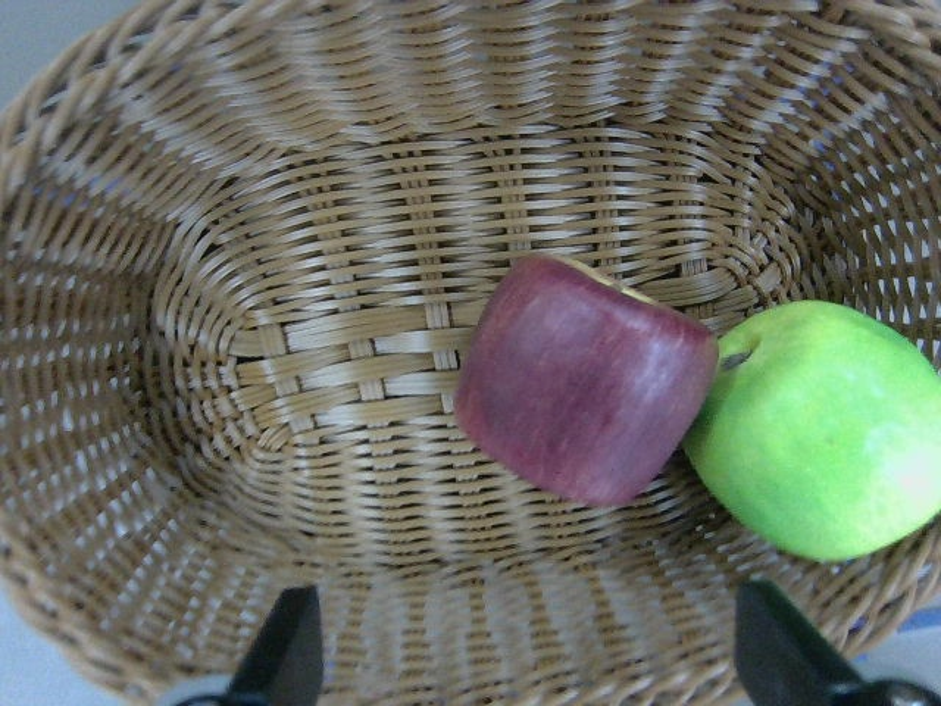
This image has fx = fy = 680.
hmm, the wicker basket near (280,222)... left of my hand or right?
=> Left
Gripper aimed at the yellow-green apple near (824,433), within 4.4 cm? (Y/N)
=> N
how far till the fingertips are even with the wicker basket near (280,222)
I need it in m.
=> 0.098 m
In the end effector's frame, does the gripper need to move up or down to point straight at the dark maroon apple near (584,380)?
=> Up
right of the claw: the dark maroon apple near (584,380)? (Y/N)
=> Y
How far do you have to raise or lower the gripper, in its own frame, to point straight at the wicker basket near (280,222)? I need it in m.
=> Up: 0.095 m
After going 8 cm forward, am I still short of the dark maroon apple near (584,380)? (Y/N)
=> N
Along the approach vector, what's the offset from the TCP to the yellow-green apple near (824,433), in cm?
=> 4.8 cm
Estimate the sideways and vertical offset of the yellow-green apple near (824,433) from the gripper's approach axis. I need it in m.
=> Right: 0.093 m, up: 0.029 m
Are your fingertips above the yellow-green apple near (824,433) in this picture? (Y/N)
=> N
